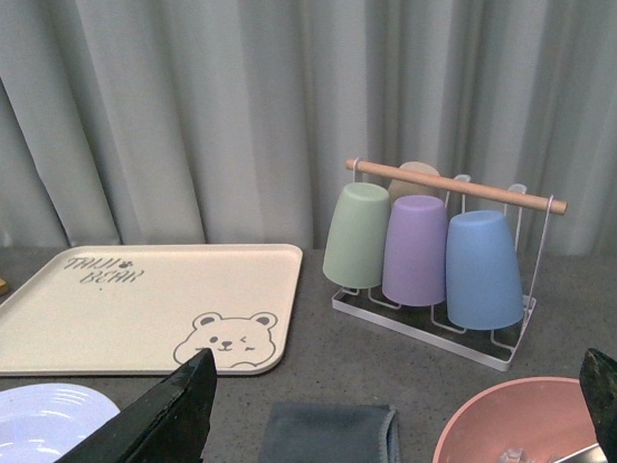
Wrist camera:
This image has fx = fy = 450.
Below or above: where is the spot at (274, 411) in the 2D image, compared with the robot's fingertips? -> below
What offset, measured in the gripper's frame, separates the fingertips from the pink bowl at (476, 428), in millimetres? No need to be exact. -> 81 right, 199 down and 143 forward
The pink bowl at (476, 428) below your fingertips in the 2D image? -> yes
